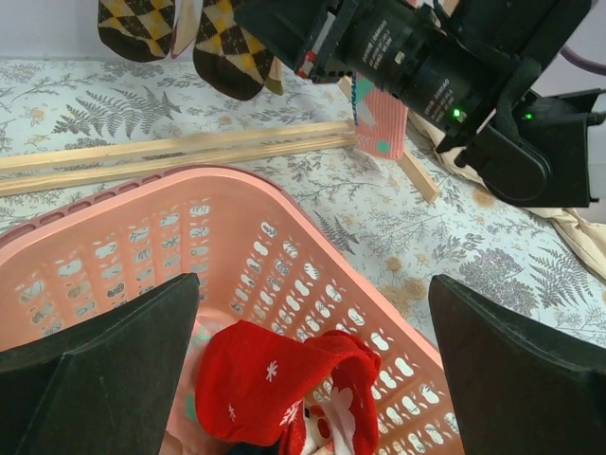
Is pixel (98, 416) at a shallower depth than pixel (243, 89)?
yes
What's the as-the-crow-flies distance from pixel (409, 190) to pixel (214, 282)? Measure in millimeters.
346
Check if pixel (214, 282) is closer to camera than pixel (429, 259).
yes
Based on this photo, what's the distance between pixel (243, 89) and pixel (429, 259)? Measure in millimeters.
314
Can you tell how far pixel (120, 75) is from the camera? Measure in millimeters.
577
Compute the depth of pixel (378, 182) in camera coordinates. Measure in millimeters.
585
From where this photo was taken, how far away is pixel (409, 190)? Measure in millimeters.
593
